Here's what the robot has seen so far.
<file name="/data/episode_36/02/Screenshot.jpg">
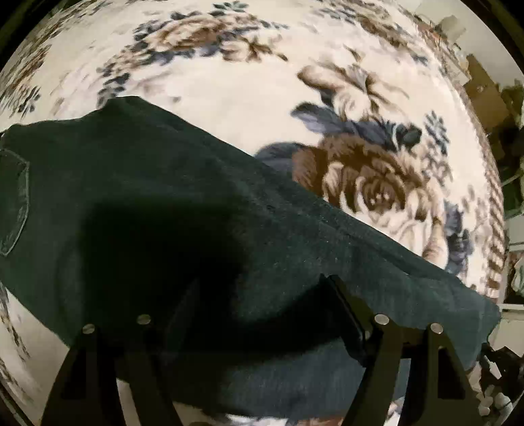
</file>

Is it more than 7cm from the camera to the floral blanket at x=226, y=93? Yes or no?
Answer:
yes
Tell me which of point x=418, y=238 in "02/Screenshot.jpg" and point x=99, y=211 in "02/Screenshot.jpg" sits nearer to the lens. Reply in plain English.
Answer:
From the camera's viewpoint, the closer of point x=418, y=238 in "02/Screenshot.jpg" and point x=99, y=211 in "02/Screenshot.jpg" is point x=99, y=211 in "02/Screenshot.jpg".
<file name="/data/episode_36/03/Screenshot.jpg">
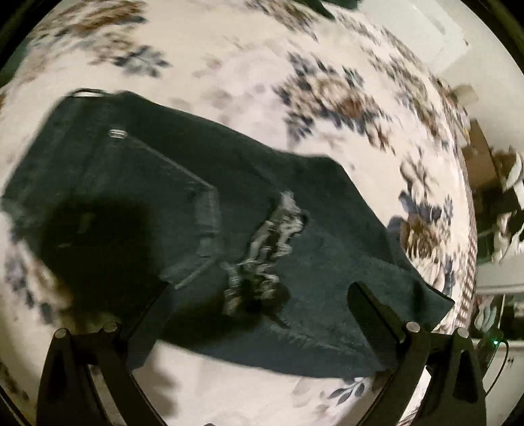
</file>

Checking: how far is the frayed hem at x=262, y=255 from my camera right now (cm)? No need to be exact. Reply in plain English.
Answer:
From the lens, the frayed hem at x=262, y=255 is about 18cm away.
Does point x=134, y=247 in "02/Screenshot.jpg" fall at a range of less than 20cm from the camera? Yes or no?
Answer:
yes
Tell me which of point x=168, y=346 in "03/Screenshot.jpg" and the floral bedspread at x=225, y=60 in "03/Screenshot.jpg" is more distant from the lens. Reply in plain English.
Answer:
Of the pair point x=168, y=346 in "03/Screenshot.jpg" and the floral bedspread at x=225, y=60 in "03/Screenshot.jpg", the one farther out is the floral bedspread at x=225, y=60 in "03/Screenshot.jpg".
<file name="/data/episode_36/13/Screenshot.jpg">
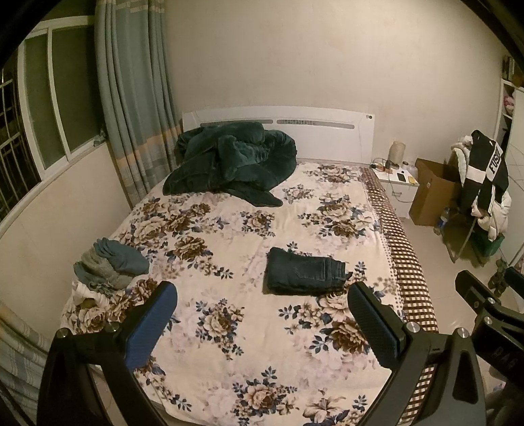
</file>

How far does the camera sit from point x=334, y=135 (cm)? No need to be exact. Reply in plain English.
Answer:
The depth of point x=334, y=135 is 184cm.
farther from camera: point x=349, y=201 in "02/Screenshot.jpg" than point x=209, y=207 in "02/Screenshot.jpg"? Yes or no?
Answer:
yes
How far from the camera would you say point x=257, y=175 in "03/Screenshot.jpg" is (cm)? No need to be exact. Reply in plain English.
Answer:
Point x=257, y=175 in "03/Screenshot.jpg" lies at roughly 20cm from the camera.
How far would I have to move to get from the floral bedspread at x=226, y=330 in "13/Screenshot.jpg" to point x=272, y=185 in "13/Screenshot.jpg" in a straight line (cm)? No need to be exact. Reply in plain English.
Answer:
Taking depth into account, the floral bedspread at x=226, y=330 in "13/Screenshot.jpg" and point x=272, y=185 in "13/Screenshot.jpg" are 103cm apart.
